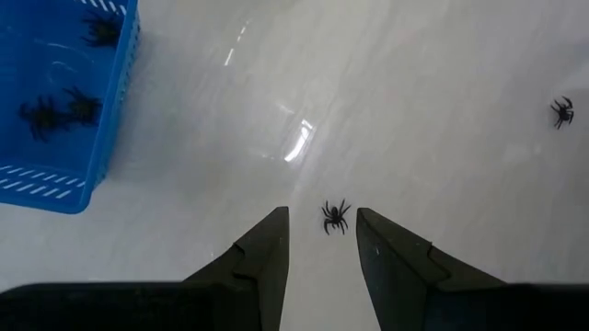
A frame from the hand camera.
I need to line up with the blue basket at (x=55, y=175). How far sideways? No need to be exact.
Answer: left 19cm
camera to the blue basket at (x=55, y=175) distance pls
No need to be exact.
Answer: 22cm
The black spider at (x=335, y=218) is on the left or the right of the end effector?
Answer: right
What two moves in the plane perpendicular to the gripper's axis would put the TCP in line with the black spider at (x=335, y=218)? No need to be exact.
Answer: right 3cm and down 8cm
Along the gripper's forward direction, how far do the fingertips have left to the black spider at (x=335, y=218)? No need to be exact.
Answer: 15cm
